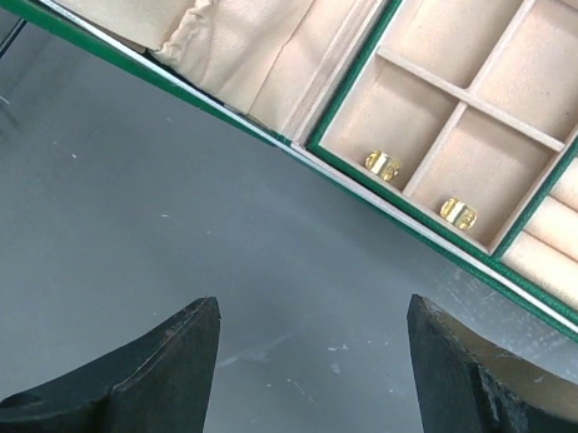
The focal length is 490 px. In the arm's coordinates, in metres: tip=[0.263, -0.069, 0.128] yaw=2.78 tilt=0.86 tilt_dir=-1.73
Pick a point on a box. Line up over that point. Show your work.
Box: pixel (364, 53)
Going straight down, the gripper lands at: (363, 276)
Error right in the image ≈ 0.009 m
Error up in the image ≈ 0.095 m
Image right, in the arm's axes = (cos(yaw), sin(yaw)) = (cos(2.78), sin(2.78)) = (-0.935, 0.354)
Image up, in the arm's axes = (-sin(yaw), cos(yaw)) = (-0.354, -0.935)
Move = error right × image right + error up × image up = 0.009 × (-0.935, 0.354) + 0.095 × (-0.354, -0.935) = (-0.042, -0.086) m
New position = tip + move = (0.263, -0.069) + (-0.042, -0.086) = (0.221, -0.155) m
Distance to move = √((-0.042)² + (-0.086)²) = 0.096 m
Lined up to begin with (within 0.02 m)? 0.096 ≥ 0.02, so no
